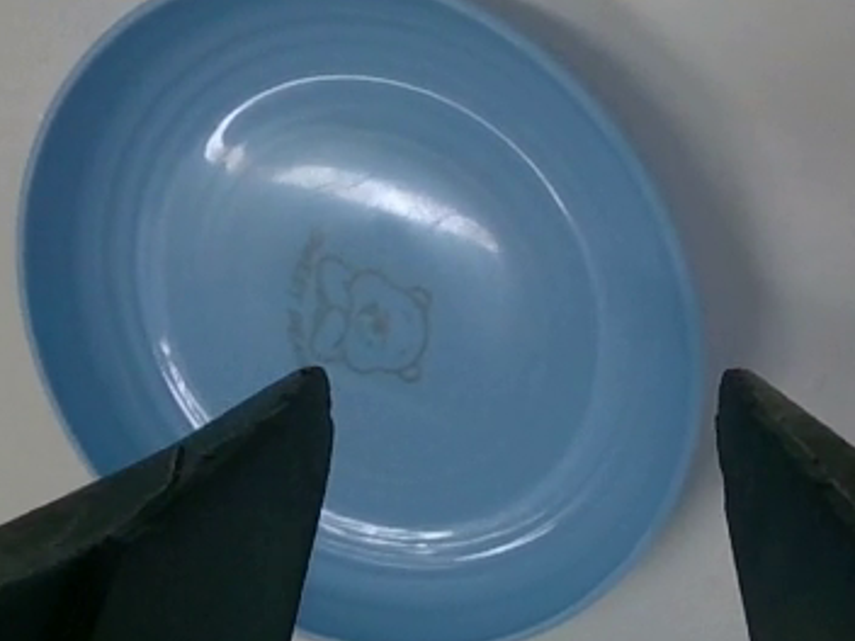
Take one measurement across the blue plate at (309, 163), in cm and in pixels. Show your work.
True size ≈ 19.3 cm
Edge pixels: (75, 74), (660, 523)
Size in pixels = √((660 - 75)² + (523 - 74)²) = 737 px
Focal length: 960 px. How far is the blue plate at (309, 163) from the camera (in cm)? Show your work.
Distance = focal length × true size / size in pixels = 960 × 19.3 / 737 = 25.1 cm
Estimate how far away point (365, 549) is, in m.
0.299
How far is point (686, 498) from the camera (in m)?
0.272
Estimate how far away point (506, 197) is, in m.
0.252
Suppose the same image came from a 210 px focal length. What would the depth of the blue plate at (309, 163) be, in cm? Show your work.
Distance = focal length × true size / size in pixels = 210 × 19.3 / 737 = 5.5 cm
